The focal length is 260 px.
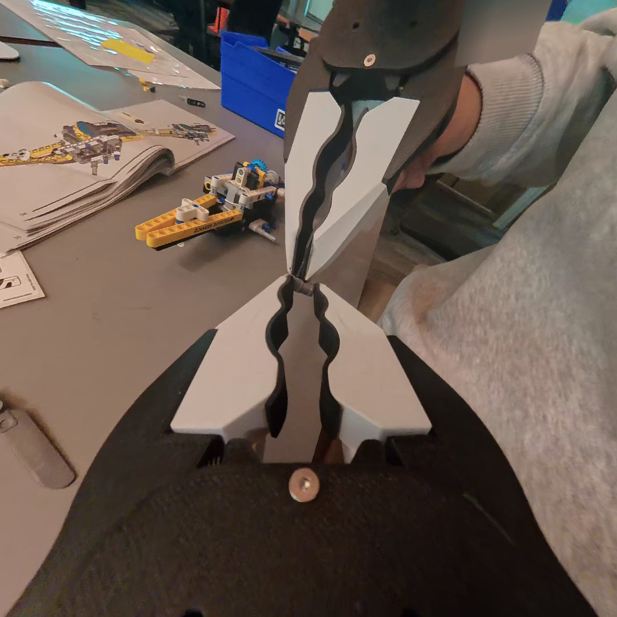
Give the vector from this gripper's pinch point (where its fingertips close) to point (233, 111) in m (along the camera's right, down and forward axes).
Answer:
(-0.146, -0.370, 0.352)

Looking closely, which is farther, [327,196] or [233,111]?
[233,111]

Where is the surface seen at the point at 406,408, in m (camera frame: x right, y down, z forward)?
(0.026, 0.027, 0.069)

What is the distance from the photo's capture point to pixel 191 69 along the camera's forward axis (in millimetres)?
570

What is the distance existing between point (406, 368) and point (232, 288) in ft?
0.60

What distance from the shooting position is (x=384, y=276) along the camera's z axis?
165.8 centimetres

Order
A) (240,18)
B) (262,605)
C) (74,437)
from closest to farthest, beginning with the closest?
(262,605) → (74,437) → (240,18)

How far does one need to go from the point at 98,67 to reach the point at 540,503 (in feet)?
2.32

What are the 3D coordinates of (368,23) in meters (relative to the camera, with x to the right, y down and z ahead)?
(0.030, -0.144, 0.131)

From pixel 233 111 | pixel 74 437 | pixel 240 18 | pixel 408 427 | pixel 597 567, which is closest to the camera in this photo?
pixel 408 427

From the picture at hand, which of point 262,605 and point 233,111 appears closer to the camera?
point 262,605

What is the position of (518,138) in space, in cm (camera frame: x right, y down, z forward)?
(16.7, -13.5, 20.6)

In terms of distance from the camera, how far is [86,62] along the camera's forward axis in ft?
1.32

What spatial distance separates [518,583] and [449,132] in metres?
0.23

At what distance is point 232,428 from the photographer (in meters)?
0.06

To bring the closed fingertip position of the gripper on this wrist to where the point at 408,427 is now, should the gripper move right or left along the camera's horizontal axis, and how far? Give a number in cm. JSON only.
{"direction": "right", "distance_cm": 2.5}

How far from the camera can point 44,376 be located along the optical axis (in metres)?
0.14

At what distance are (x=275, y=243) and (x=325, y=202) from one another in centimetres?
13.6

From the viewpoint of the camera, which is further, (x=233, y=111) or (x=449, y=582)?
(x=233, y=111)

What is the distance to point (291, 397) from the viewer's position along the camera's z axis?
0.19 meters

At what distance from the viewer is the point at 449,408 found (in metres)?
0.07

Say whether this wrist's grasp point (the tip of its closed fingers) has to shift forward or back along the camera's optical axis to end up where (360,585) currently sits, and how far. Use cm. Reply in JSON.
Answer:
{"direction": "back", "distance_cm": 11.4}

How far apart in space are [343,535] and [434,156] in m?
0.22

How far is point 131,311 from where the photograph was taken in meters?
0.18

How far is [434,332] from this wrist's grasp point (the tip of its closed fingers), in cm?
12.0

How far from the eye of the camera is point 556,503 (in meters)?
0.11

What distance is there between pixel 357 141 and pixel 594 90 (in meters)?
0.20
